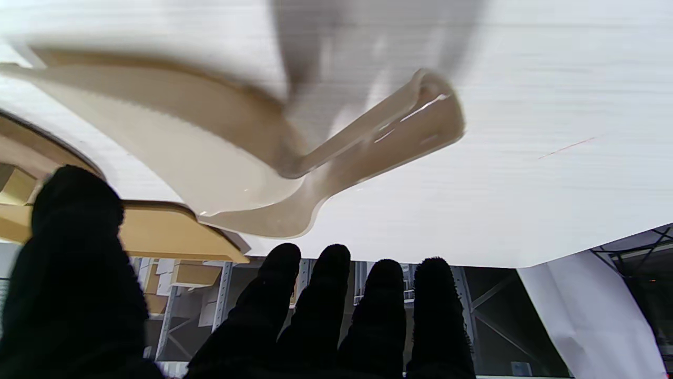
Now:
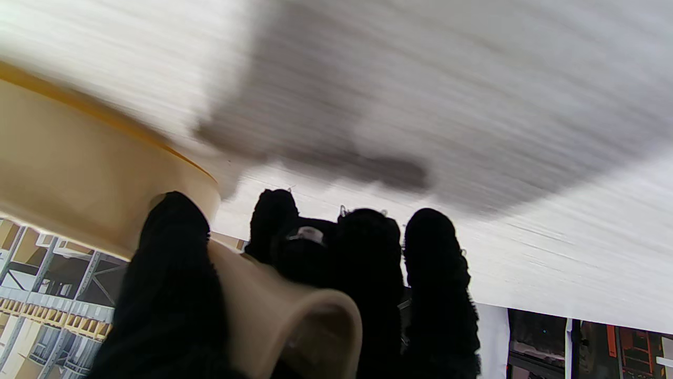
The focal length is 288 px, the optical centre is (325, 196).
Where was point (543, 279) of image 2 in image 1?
[586, 120]
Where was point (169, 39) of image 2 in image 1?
out of view
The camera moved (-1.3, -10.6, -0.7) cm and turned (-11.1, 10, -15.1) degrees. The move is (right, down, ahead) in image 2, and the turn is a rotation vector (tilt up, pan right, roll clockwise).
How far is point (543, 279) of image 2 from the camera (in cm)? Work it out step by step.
In image 1: (586, 120)
Lens distortion: small
With the camera's turn undone = (586, 120) rotated by (11.1, -10, 15.1) degrees = (531, 132)
Parallax in y = 132 - 279 = -147 px
Pixels from centre = 132 - 196 = -64 px
Depth = (focal length · move down - pixels from centre · move ahead) / parallax = (288 · (-10.6) - (-64) · (-0.7)) / (-147) = (-3052.8 - 44.8) / (-147) = -3097.6 / (-147) = 21.1 cm
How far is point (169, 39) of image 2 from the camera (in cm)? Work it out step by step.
In image 1: out of view, so can't triangulate
Depth by eye ≈ 6.8 cm
